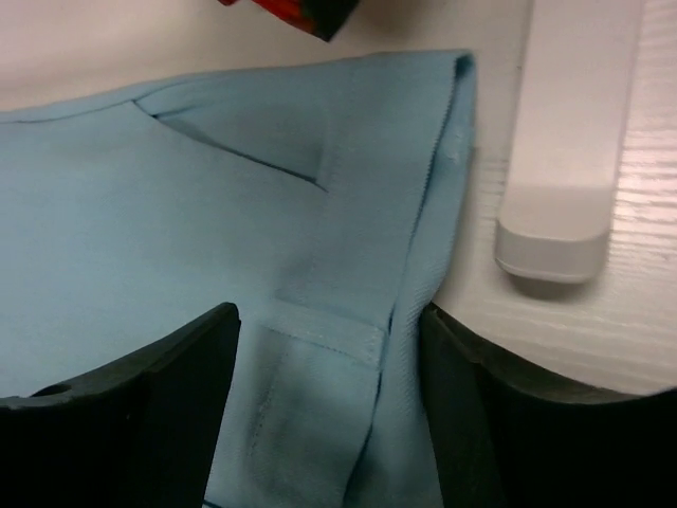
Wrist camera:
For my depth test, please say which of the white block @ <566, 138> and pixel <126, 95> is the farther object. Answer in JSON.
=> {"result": "pixel <126, 95>"}
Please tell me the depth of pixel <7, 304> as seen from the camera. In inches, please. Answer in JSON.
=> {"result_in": 11.2}
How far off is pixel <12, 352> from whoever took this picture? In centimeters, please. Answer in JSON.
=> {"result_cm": 27.4}
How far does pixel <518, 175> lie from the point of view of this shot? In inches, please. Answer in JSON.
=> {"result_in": 5.0}
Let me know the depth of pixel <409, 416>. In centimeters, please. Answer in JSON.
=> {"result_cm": 13.4}
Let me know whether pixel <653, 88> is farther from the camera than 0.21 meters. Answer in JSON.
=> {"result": false}
